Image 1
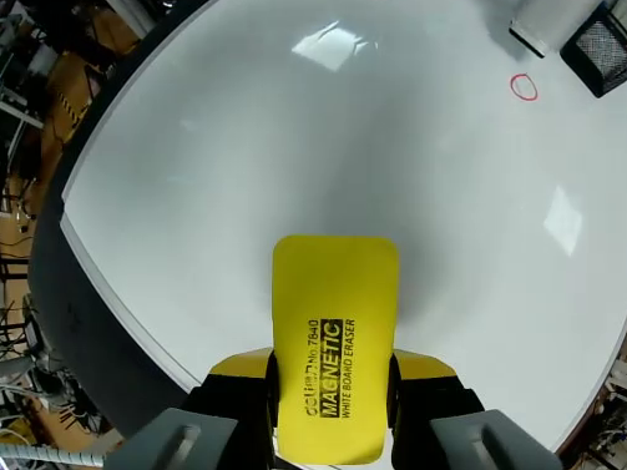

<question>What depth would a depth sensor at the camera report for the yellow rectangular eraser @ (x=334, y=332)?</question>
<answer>It's about 8.9 cm away.</answer>
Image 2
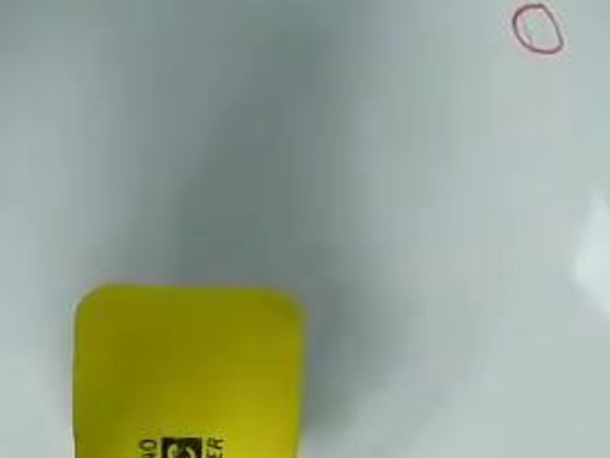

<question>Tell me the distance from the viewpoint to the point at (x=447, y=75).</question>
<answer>Looks like 18.4 cm.</answer>
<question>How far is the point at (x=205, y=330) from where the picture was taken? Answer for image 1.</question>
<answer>Somewhere near 15.5 cm.</answer>
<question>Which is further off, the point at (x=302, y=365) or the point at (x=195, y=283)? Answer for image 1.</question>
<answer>The point at (x=195, y=283) lies farther out.</answer>
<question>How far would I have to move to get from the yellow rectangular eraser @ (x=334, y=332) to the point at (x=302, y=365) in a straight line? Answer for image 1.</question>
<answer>Approximately 1.8 cm.</answer>
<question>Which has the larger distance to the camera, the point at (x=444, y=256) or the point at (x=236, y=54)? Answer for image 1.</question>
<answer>That would be the point at (x=236, y=54).</answer>
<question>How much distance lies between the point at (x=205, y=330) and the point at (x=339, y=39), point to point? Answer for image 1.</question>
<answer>I get 23.3 cm.</answer>
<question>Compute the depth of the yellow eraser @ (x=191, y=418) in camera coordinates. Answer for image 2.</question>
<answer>It's roughly 8.3 cm from the lens.</answer>
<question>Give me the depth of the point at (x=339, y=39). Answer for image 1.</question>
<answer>16.3 cm from the camera.</answer>
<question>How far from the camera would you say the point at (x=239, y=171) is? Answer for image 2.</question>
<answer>It's 15.8 cm away.</answer>
